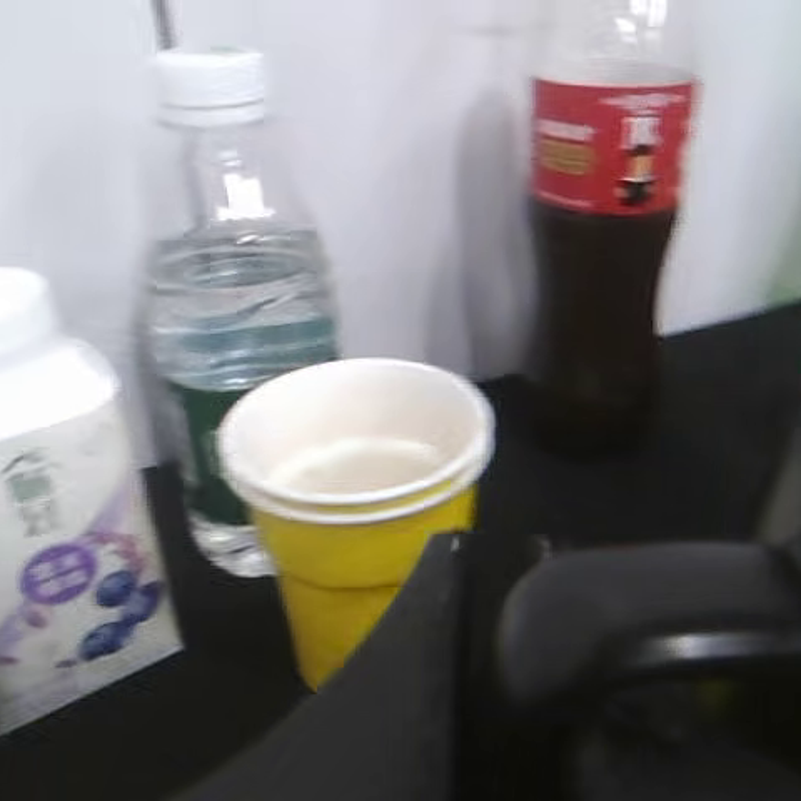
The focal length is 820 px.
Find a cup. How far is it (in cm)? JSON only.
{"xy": [356, 458], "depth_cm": 25.8}
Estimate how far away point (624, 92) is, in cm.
28.1
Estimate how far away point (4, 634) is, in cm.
22.3
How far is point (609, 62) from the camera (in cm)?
28.7
